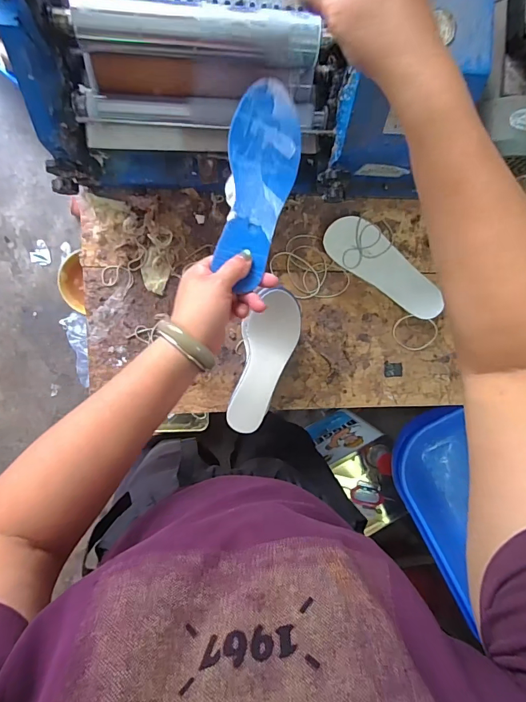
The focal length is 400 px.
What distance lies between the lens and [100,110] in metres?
0.486

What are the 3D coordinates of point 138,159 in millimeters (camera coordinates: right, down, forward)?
(-173, -266, 553)

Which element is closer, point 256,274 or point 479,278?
point 479,278

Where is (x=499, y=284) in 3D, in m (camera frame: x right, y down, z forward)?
(0.161, -0.045, 0.270)

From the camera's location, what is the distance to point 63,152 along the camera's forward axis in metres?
0.472

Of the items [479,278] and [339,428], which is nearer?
[479,278]

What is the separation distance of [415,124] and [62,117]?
0.390m

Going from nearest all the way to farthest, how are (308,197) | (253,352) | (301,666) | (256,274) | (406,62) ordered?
1. (301,666)
2. (406,62)
3. (256,274)
4. (253,352)
5. (308,197)

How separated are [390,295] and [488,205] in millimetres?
416

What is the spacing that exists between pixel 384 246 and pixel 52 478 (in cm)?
57.6

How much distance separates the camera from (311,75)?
48.4 centimetres

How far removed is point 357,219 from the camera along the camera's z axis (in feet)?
2.122

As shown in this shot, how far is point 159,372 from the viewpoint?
0.365 metres

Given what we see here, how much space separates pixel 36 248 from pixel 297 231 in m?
0.959

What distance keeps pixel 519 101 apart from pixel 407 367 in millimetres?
394

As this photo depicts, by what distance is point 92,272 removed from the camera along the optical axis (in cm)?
61.5

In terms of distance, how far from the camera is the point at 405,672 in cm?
18.8

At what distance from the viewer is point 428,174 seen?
28.8 centimetres

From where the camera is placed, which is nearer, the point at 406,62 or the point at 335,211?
the point at 406,62

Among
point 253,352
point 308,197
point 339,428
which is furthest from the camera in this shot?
point 339,428

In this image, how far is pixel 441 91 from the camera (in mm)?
264

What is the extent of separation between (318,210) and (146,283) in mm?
300

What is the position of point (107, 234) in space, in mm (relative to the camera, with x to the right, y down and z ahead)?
(-240, -179, 613)
